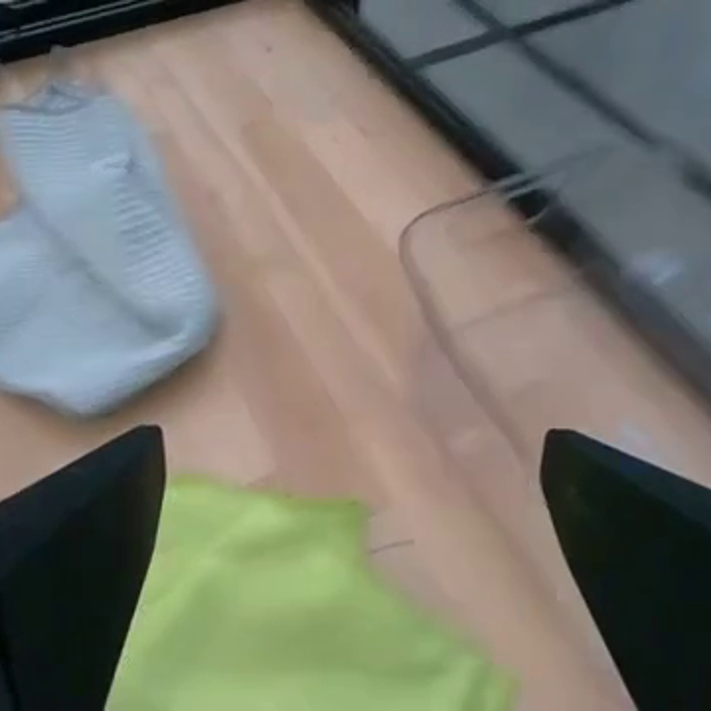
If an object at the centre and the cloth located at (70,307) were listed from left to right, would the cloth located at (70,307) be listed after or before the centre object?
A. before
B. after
A. before
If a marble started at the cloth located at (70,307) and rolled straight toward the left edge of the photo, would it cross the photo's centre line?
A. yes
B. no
B. no
